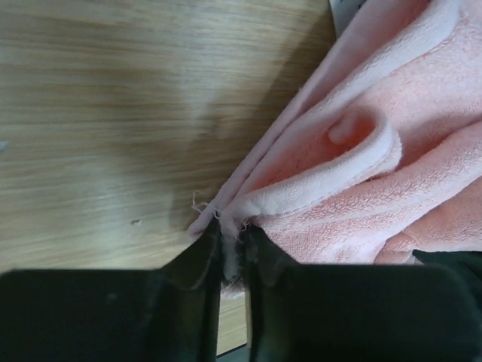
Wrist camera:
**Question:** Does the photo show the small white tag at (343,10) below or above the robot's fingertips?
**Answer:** Above.

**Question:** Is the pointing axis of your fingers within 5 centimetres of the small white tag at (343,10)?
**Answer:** No.

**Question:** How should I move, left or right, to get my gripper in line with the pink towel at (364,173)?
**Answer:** right

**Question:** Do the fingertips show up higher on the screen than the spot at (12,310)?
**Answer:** Yes.

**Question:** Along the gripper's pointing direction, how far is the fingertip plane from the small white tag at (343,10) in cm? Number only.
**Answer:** 3.3

